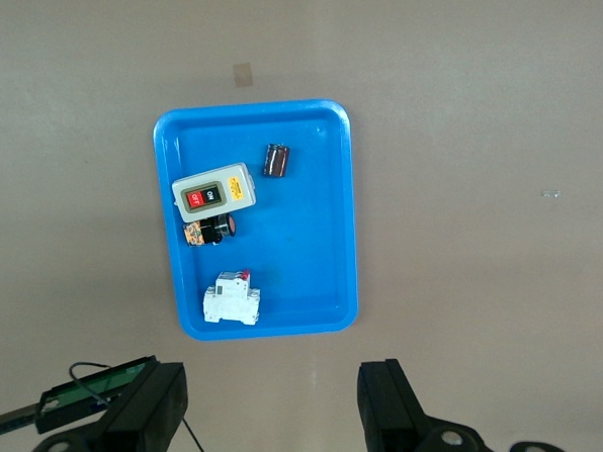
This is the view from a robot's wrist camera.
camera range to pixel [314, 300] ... 603 mm
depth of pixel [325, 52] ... 533 mm
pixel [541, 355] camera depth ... 634 mm
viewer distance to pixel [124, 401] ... 145 mm
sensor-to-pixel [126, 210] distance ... 567 mm
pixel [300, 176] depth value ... 565 mm
